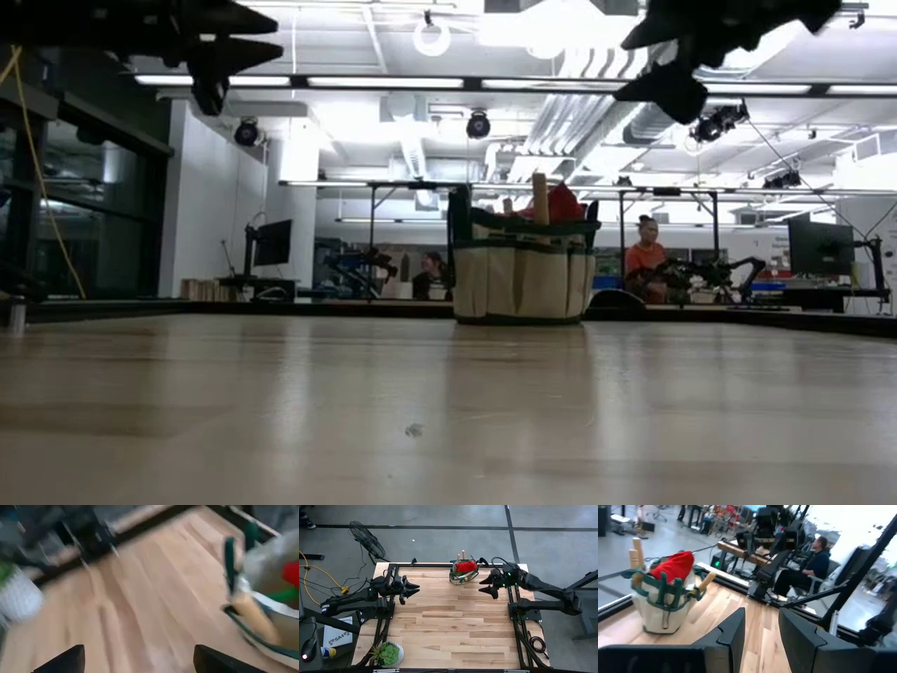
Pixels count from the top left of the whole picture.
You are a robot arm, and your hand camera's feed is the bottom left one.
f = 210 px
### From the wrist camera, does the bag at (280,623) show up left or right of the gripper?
right

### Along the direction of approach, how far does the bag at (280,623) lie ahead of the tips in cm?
11.2 cm

